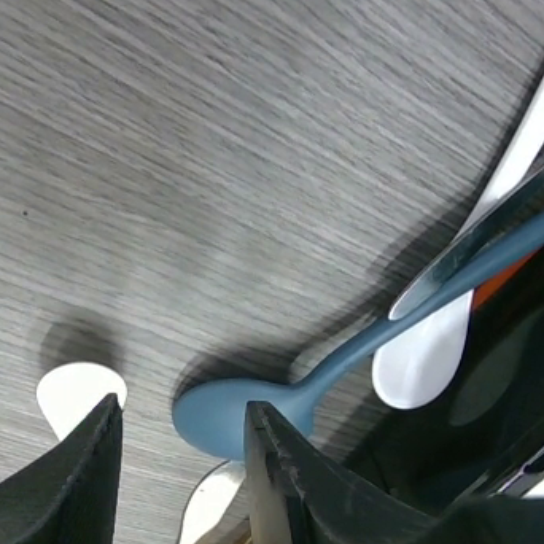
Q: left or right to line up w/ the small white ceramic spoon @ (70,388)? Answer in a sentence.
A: The lateral correction needed for the small white ceramic spoon @ (70,388) is to the left.
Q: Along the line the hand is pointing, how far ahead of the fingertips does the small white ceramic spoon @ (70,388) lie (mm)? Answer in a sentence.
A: The forward offset of the small white ceramic spoon @ (70,388) from the gripper's fingertips along the tool axis is 18 mm.
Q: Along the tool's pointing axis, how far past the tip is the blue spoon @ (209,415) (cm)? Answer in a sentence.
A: In the gripper's forward direction, the gap from the tips to the blue spoon @ (209,415) measures 2.0 cm.
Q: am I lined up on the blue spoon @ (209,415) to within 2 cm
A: Nope
